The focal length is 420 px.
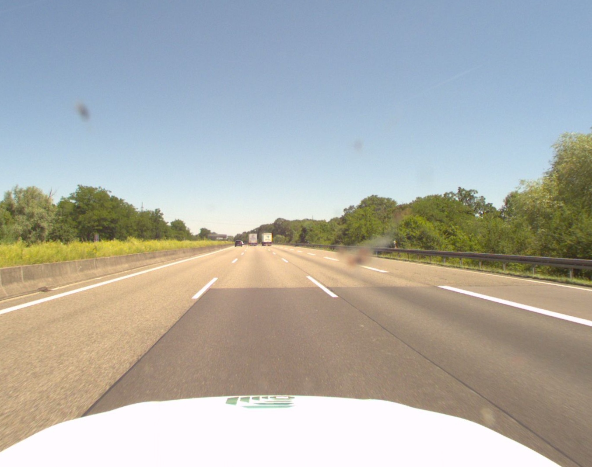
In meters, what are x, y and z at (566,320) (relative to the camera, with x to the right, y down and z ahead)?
(4.81, 1.56, 8.23)

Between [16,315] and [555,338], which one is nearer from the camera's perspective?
[555,338]

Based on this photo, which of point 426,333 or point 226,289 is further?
point 226,289

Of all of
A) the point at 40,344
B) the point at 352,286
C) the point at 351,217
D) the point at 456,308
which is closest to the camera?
the point at 40,344

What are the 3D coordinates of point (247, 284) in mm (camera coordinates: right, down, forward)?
(-1759, 1720, 14320)

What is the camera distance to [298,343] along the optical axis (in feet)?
20.6

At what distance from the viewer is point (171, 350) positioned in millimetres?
5707

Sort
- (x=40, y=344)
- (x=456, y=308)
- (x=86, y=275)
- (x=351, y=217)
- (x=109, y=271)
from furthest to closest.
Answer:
(x=351, y=217) → (x=109, y=271) → (x=86, y=275) → (x=456, y=308) → (x=40, y=344)

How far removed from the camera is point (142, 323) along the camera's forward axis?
7.52 meters

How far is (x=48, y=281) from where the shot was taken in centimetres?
1339

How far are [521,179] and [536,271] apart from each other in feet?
39.4

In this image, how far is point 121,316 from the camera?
819 centimetres

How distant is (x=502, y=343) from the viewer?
20.9 feet

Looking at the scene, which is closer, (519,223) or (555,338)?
(555,338)

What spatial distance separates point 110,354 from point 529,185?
2766 centimetres

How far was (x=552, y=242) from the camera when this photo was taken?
22.6 m

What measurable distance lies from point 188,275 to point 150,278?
78.1 inches

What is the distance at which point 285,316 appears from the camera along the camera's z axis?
8428mm

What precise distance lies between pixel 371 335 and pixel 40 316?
21.5ft

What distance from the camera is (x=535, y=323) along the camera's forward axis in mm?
7954

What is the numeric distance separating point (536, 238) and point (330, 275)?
12.2m

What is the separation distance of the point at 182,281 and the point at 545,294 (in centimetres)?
1139

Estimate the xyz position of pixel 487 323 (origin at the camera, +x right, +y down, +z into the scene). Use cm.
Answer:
(331, 158, 793)
